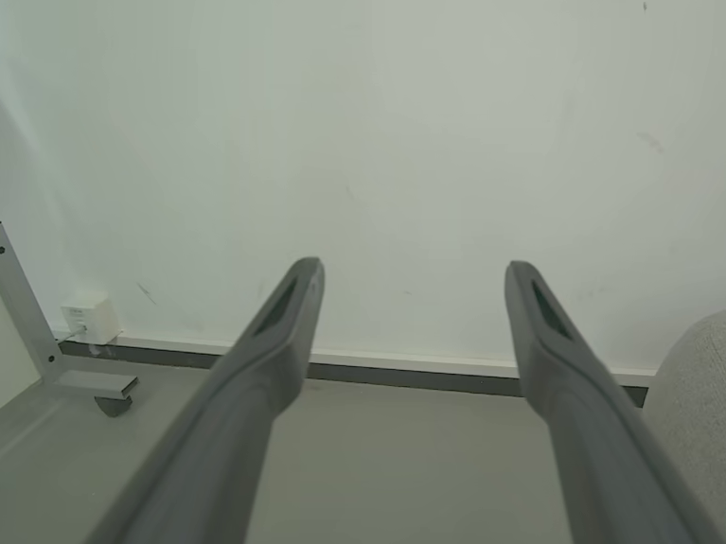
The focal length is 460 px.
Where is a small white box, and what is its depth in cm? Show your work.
Location: (91, 317)
Edges: (80, 292), (102, 344)
Size in pixels = √((102 − 80)² + (344 − 292)²) = 56 px
Physical size ≈ 11.5 cm
Depth = focal length × physical size / size in pixels = 460 × 11.5 / 56 = 94.5 cm
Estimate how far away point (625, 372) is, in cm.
72.5
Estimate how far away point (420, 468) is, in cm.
68.8
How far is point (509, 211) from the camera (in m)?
0.67
